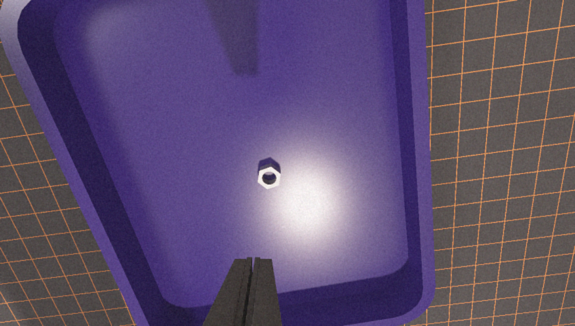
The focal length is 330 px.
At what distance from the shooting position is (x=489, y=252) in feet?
0.769

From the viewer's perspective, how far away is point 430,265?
20.3 centimetres

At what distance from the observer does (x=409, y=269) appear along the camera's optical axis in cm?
23.3

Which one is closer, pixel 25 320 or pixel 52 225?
pixel 52 225

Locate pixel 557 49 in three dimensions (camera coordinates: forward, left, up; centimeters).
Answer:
(18.5, -15.0, 6.3)

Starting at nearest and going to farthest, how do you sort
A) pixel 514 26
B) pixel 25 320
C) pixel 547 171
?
1. pixel 514 26
2. pixel 547 171
3. pixel 25 320

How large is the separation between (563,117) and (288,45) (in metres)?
0.170

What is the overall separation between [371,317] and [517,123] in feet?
0.501

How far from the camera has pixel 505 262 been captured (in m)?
0.238

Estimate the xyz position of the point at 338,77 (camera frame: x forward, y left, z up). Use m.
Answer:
(0.186, -0.029, 0.048)

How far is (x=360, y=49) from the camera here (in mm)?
181

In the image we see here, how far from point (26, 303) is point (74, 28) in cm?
20.5

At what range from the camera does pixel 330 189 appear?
211 millimetres

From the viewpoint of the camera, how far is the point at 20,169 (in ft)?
0.678

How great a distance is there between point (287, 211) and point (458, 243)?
4.83 inches

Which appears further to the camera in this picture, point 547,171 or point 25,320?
point 25,320

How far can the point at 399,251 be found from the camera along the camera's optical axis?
0.753 ft

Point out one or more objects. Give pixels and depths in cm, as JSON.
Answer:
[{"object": "nut", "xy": [269, 183], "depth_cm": 20.4}, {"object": "tray", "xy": [226, 109], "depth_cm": 19.2}]
